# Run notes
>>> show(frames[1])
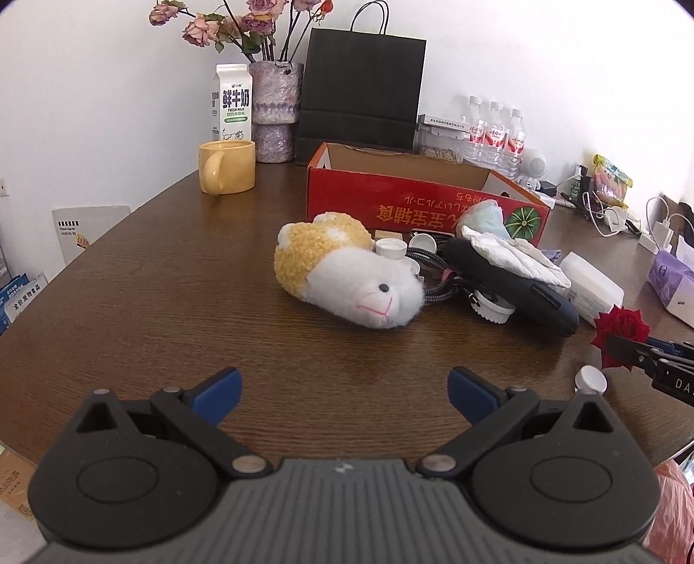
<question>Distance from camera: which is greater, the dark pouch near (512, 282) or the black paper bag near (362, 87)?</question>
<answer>the black paper bag</answer>
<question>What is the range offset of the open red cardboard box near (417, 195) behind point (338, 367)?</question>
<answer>16.3cm</answer>
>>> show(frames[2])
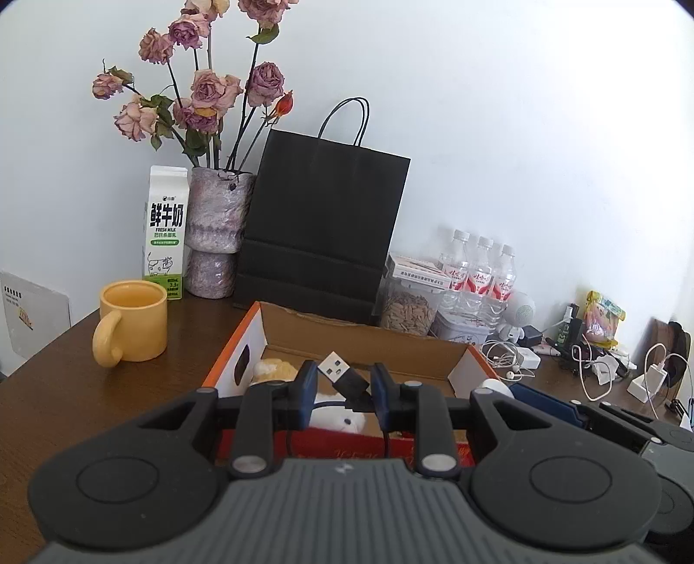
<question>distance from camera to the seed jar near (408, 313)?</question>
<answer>58.3cm</answer>
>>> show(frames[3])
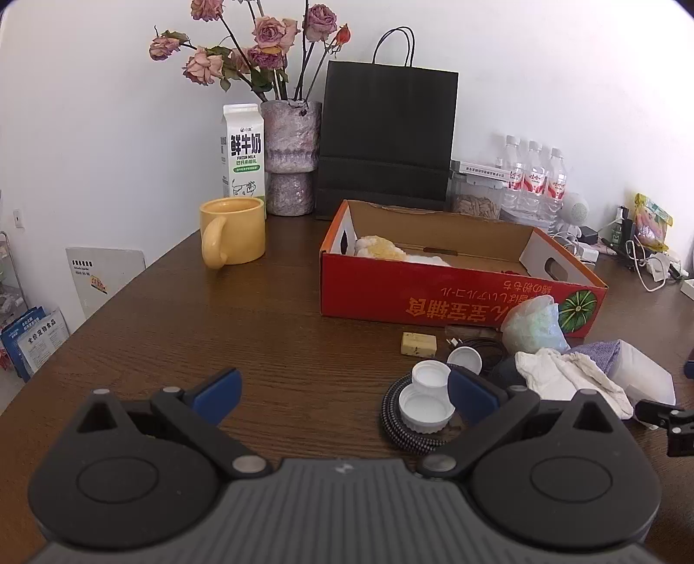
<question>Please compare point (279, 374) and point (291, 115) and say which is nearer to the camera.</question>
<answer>point (279, 374)</answer>
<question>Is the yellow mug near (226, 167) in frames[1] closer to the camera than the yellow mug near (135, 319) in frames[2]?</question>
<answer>no</answer>
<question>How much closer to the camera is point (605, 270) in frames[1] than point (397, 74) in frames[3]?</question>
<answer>10.0cm</answer>
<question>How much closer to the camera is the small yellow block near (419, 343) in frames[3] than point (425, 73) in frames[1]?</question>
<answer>37.0cm</answer>
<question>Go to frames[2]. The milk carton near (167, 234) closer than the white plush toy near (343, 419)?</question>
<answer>no</answer>
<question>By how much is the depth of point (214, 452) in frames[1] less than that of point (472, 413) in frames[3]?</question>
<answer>4.7cm</answer>
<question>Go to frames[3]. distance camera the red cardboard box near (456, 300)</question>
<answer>30.4cm</answer>
